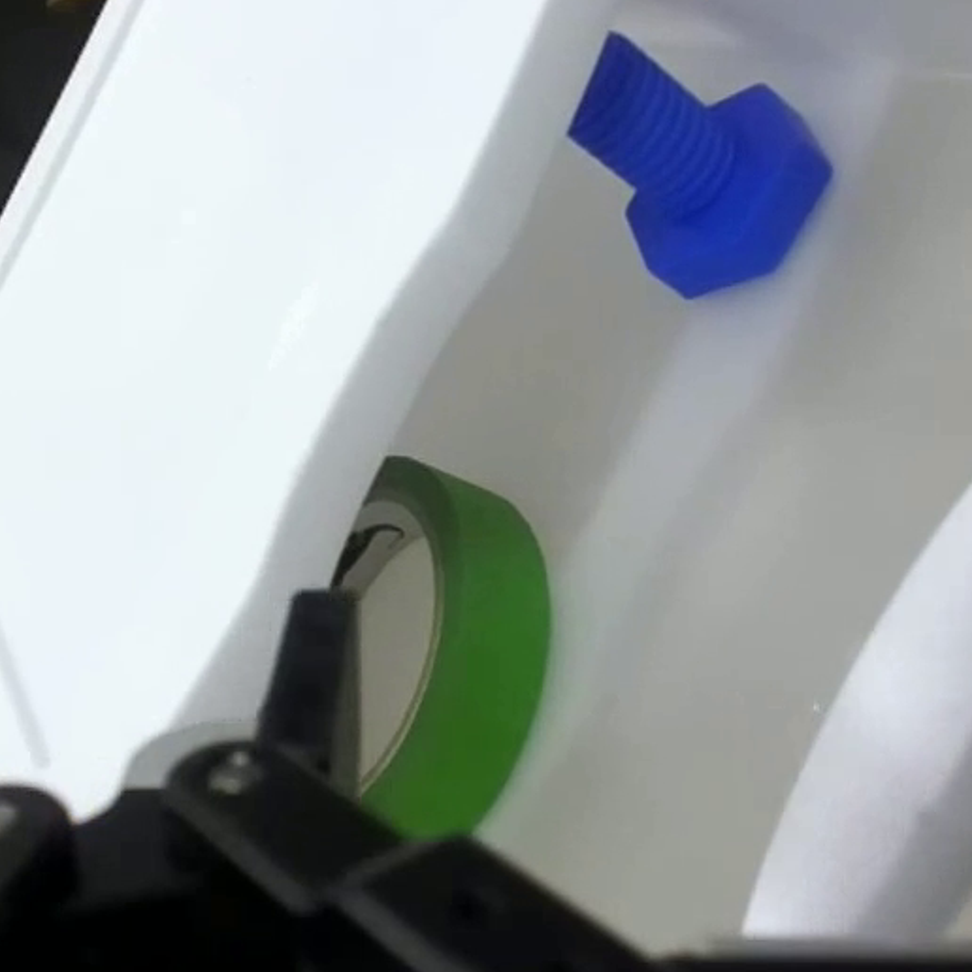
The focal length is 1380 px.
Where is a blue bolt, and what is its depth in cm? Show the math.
Pixel: (729, 170)
Edges: (571, 125), (805, 225)
Span in pixels = √((805 − 571)² + (225 − 125)²) = 254 px
True span ≈ 5.7 cm
Depth = focal length × true span ÷ span in pixels = 1380 × 5.7 ÷ 254 = 31.0 cm
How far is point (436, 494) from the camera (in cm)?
33.4
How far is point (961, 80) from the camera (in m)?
0.292
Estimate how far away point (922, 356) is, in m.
0.280
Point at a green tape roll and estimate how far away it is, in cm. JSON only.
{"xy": [445, 769], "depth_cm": 31.5}
